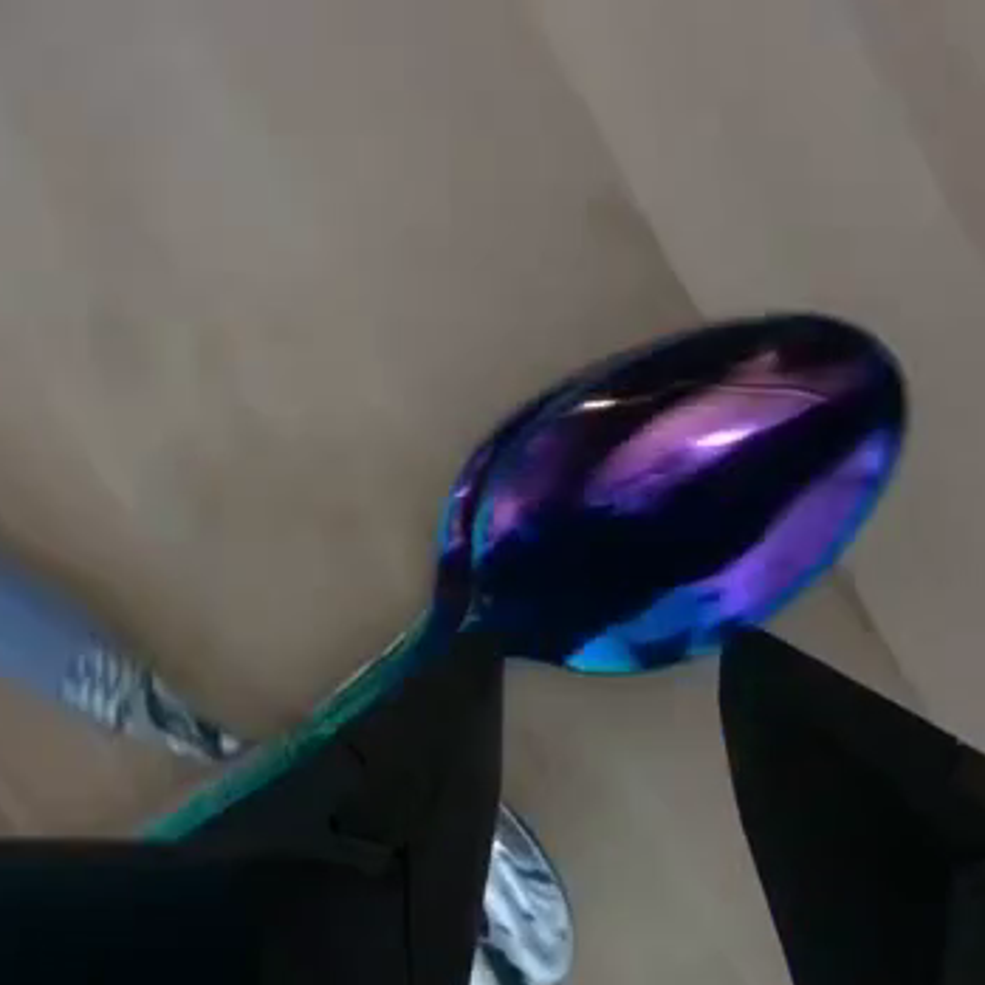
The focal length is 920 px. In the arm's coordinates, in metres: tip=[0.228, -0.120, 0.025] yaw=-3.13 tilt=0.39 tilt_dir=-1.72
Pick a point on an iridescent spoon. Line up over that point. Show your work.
Iridescent spoon: at (681, 495)
Where the gripper would land: (607, 655)
Offset right in the picture ≈ 0.009 m
Offset up in the picture ≈ 0.023 m
Picture right, in the arm's axes = (cos(yaw), sin(yaw)) = (cos(-3.13), sin(-3.13)) = (-1.000, -0.012)
Picture up, in the arm's axes = (-sin(yaw), cos(yaw)) = (0.012, -1.000)
Move = offset right × picture right + offset up × picture up = 0.009 × (-1.000, -0.012) + 0.023 × (0.012, -1.000) = (-0.009, -0.023) m
Goal = tip + move = (0.228, -0.120) + (-0.009, -0.023) = (0.219, -0.143) m
Distance to move = √((-0.009)² + (-0.023)²) = 0.025 m
Lined up to begin with (within 0.02 m)? 0.025 ≥ 0.02, so no
